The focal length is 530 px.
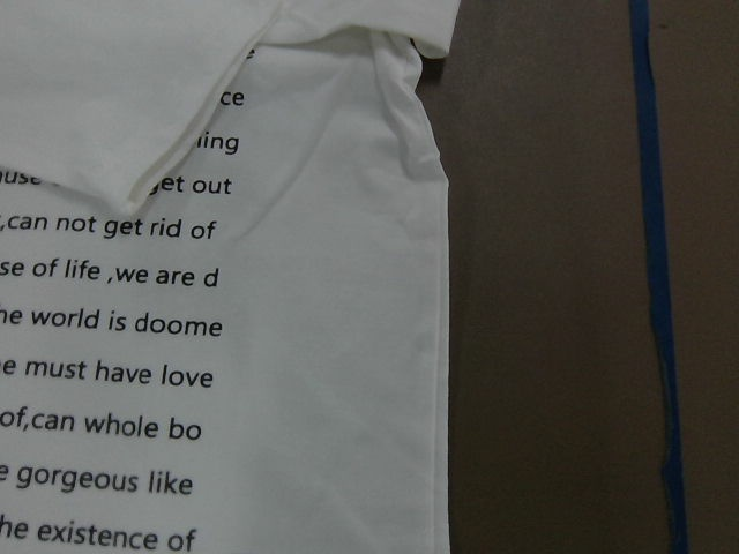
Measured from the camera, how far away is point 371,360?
0.772ft

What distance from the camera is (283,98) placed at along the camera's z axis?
263mm

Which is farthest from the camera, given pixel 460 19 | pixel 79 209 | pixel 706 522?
pixel 460 19

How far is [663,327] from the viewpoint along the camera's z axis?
23.8cm

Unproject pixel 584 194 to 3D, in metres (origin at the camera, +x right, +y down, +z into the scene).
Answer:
(0.101, -0.038, 0.252)

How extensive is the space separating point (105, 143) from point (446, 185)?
163 millimetres

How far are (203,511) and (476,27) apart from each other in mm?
262

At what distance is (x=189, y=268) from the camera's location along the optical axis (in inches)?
9.66

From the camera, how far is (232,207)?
0.252 meters

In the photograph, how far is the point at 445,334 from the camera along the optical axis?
237 mm

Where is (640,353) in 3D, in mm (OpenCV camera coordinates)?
(119, 35, 236)

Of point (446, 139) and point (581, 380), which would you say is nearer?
point (581, 380)

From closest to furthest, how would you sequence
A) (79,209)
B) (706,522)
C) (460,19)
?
1. (706,522)
2. (79,209)
3. (460,19)

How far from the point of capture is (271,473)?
22.6 cm

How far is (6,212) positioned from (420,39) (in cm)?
21.4

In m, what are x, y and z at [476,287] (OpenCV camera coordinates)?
(0.048, 0.006, 0.243)

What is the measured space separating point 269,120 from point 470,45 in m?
0.108

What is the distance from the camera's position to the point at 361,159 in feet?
0.838

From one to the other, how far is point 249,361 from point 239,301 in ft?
0.090

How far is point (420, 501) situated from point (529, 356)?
78mm

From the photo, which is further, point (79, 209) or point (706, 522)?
point (79, 209)

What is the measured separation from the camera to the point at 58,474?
0.227 metres

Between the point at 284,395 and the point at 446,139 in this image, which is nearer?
the point at 284,395
